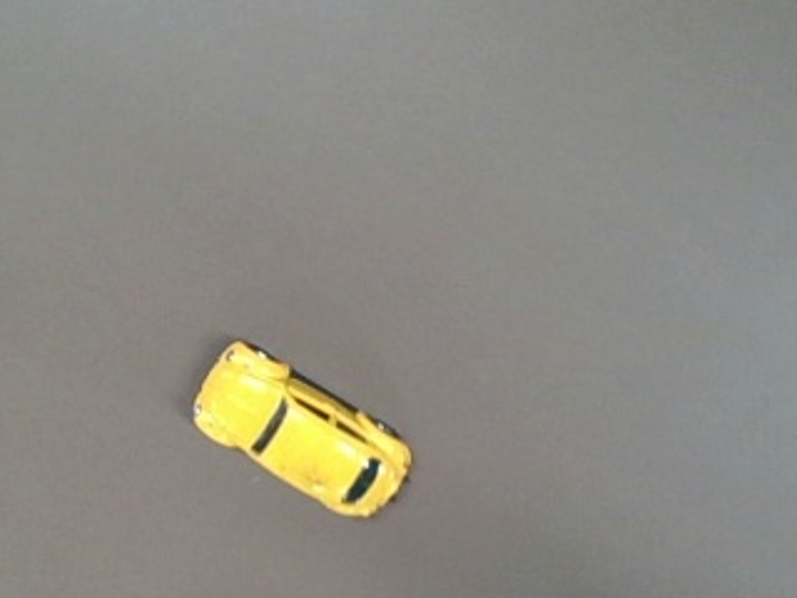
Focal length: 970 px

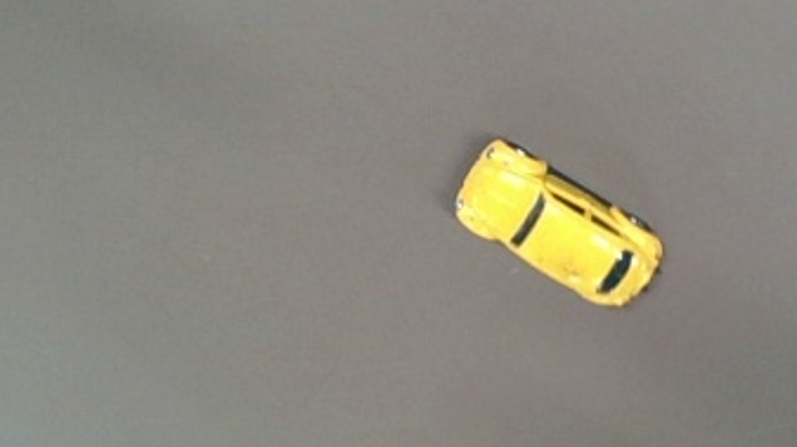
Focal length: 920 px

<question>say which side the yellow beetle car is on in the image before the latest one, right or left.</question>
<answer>left</answer>
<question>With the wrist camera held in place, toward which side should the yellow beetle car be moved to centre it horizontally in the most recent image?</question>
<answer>left</answer>
